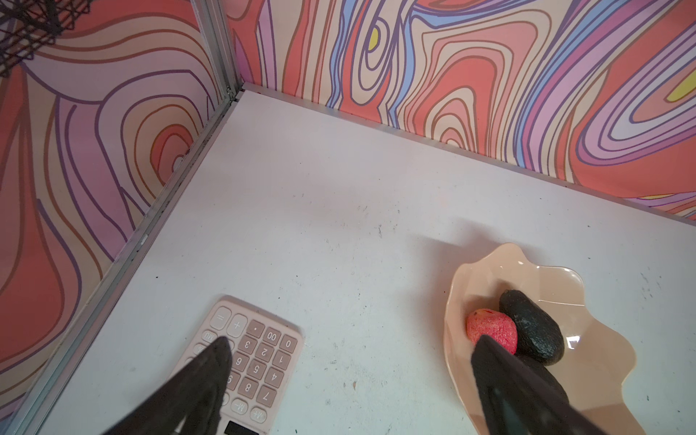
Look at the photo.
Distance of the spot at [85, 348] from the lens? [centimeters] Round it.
28 cm
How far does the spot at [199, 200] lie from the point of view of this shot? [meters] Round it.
0.37 m
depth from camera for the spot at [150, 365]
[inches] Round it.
11 in
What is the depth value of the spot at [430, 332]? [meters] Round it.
0.34 m
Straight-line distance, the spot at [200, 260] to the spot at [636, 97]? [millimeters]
719 mm
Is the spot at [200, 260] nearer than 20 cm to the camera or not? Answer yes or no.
No
